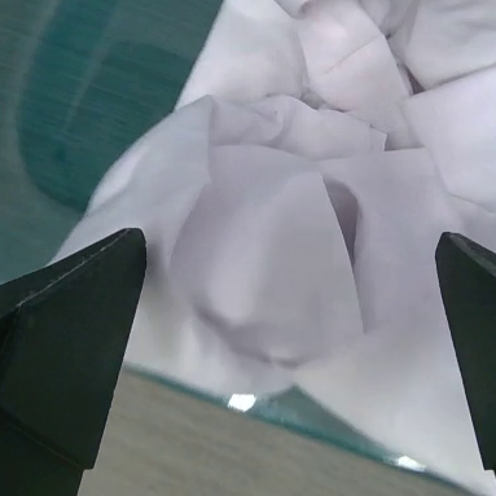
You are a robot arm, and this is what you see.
Q: What left-right shift would put the TCP in line with the white cloth at x=360, y=117? No need to be exact. Reply in plain English.
A: Probably 0.03 m right.
Q: How far in the gripper's pointing direction does the white cloth at x=360, y=117 lie beyond the fingertips? No need to be exact. Reply in plain English.
A: 0.10 m.
